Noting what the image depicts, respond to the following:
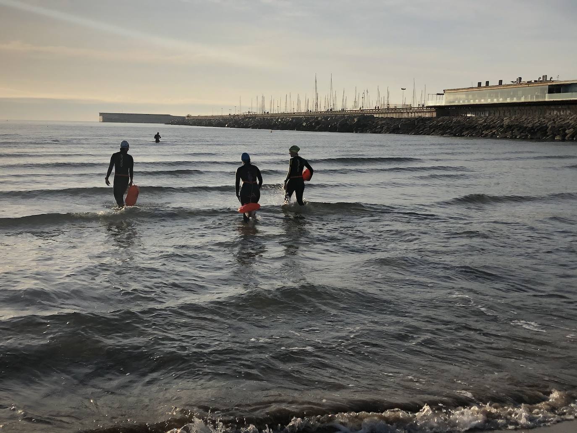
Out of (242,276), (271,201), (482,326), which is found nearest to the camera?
(482,326)

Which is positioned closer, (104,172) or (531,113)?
(104,172)

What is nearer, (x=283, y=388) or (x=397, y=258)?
(x=283, y=388)

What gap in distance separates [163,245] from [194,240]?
0.74 m

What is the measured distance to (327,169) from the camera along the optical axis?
30.0m

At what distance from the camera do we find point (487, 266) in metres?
8.88

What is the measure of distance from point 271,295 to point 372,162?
27095 mm

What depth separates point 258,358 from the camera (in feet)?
17.4

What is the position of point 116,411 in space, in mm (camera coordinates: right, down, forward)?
(-1424, 1614, 4340)

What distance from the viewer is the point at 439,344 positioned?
18.5 ft

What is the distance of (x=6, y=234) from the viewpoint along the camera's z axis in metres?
11.5

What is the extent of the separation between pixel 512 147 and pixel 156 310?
45.8 m

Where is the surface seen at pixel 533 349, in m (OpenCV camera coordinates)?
(2.57, 1.40, 5.50)

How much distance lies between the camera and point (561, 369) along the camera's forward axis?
16.5 feet

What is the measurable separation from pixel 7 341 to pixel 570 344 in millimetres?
6078

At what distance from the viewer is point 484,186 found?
20.8 metres

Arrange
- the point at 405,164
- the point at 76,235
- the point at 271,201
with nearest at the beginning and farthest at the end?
the point at 76,235
the point at 271,201
the point at 405,164

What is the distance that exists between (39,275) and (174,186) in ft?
44.8

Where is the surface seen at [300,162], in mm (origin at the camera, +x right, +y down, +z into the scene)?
(299, -1393, 13578)

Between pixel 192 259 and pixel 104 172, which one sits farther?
pixel 104 172

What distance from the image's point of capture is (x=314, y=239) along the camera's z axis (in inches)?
444

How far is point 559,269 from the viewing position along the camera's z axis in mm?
8578

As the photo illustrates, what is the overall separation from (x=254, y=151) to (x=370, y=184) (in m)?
25.0
